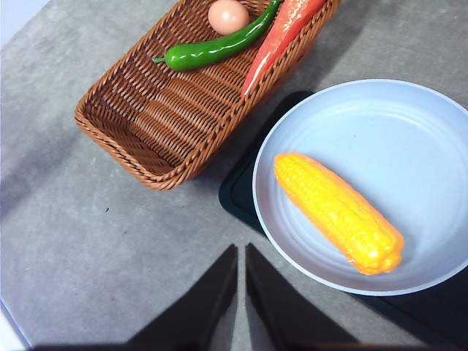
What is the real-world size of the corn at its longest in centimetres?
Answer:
13.7
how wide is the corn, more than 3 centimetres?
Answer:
yep
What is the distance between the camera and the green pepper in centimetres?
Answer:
40.2
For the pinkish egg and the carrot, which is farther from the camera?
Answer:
pinkish egg
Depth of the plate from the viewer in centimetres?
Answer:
31.0
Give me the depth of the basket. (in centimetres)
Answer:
41.0
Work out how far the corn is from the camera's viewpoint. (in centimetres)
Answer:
25.6
